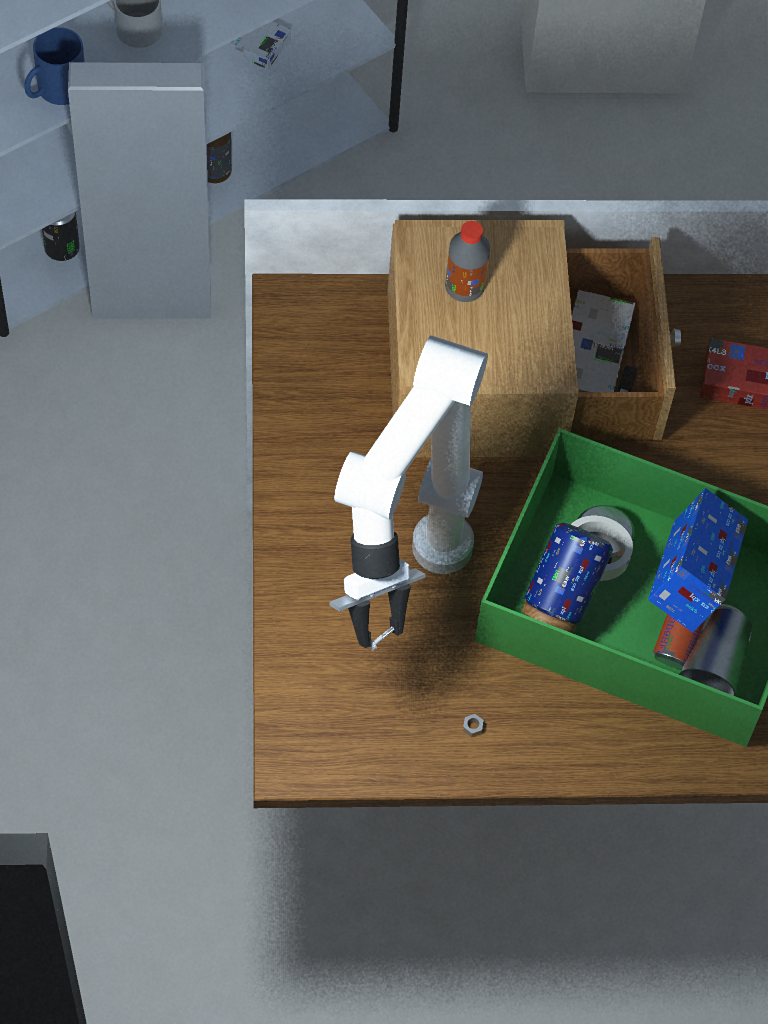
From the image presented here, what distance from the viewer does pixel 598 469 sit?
11.347 ft

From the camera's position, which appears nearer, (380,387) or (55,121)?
(380,387)

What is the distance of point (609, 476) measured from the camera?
346.2 cm

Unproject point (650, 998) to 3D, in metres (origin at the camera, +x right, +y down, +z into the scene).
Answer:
(0.429, 0.784, 3.916)

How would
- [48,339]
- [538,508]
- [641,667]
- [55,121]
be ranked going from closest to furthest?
[641,667] → [538,508] → [55,121] → [48,339]

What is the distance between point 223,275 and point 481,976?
143.5 centimetres

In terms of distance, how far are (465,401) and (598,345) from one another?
729 millimetres

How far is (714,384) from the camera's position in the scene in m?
3.562

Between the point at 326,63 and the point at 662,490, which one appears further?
the point at 326,63

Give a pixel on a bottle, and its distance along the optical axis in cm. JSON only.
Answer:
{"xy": [467, 263], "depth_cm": 337.3}

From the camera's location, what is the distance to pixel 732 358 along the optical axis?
3586 millimetres

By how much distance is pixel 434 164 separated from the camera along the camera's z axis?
4723mm

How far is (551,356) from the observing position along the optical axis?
341.6 cm

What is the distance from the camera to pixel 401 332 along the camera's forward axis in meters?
3.425

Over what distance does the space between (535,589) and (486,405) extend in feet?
0.924

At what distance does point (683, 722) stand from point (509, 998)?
783 millimetres

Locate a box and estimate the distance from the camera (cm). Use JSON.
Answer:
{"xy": [698, 560], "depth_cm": 321.3}

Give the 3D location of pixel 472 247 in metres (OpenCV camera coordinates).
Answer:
(0.122, -0.366, 3.361)

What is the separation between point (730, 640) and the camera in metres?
3.295
